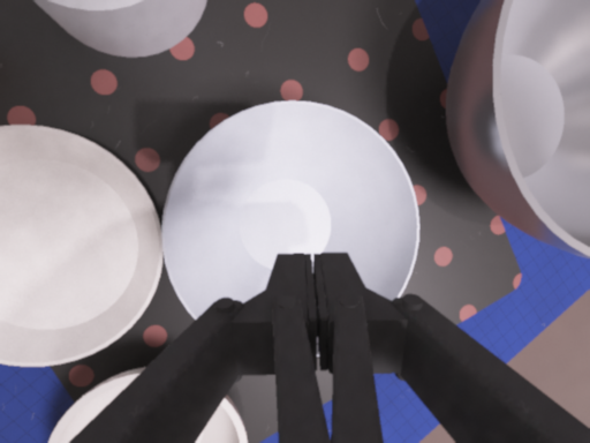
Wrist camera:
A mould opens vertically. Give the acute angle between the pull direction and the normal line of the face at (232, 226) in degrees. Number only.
47
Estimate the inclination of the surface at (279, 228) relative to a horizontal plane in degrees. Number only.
0
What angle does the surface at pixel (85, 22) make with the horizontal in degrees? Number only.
90
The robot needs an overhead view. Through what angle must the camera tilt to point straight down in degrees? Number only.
11
